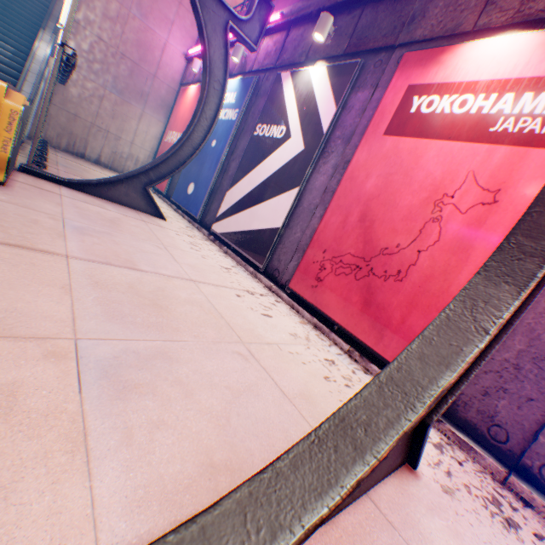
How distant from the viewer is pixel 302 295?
488 centimetres

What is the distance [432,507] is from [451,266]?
2459 mm

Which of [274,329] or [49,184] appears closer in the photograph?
[274,329]

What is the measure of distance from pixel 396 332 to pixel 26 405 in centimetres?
367

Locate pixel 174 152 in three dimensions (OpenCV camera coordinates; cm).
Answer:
(-240, -296, 670)

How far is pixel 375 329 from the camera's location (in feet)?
12.6

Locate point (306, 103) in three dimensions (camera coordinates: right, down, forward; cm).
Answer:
(72, -363, 586)

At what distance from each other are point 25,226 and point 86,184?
332 cm

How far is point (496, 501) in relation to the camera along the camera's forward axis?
2.36 m

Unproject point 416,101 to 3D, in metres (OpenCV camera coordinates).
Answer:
(2.16, -2.55, 4.07)

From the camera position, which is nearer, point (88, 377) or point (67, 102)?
point (88, 377)

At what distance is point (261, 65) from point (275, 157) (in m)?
3.51

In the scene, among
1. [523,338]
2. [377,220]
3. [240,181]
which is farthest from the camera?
[240,181]

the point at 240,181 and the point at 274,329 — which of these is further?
the point at 240,181

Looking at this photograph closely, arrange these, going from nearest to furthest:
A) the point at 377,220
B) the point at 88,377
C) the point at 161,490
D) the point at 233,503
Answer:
the point at 233,503, the point at 161,490, the point at 88,377, the point at 377,220

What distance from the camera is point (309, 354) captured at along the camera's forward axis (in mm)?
3451

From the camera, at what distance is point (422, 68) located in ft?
13.5

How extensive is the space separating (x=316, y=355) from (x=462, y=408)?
172 centimetres

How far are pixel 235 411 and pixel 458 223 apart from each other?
11.0ft

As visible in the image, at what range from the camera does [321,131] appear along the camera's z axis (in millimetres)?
5363

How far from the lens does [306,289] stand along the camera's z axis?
15.9ft

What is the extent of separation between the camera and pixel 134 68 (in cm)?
1145

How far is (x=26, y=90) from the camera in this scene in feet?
25.7
